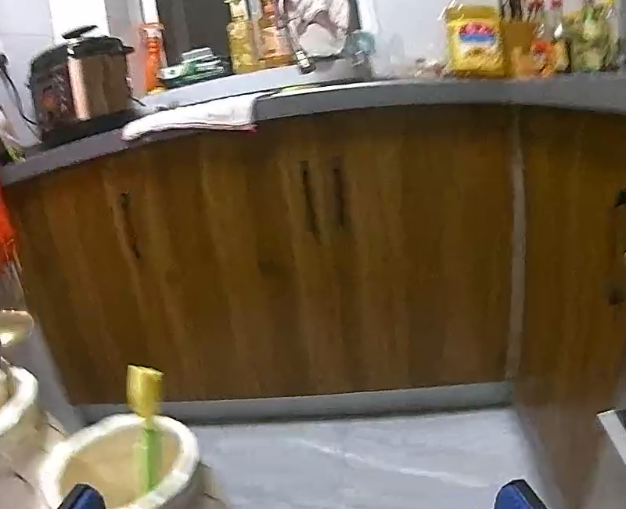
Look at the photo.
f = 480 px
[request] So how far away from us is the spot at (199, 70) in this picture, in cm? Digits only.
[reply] 148.5
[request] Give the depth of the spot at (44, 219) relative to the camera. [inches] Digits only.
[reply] 41.2
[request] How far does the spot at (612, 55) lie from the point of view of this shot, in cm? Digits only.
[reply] 95.9
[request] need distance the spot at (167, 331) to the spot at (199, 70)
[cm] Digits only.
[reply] 88.0
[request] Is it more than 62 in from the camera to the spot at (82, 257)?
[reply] no
